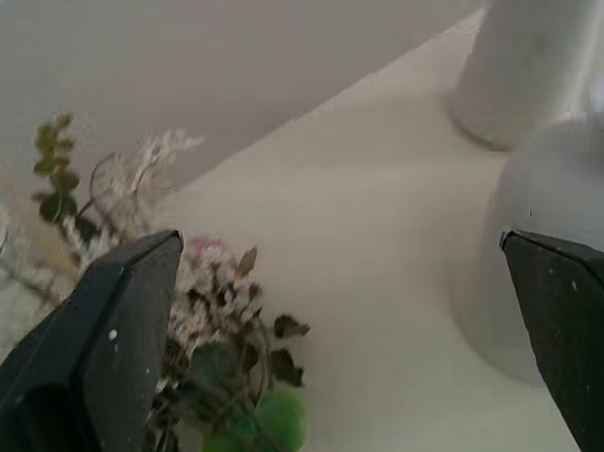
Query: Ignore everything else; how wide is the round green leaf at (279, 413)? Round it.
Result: Around 2 cm.
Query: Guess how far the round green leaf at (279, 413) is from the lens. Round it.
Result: Around 21 cm.
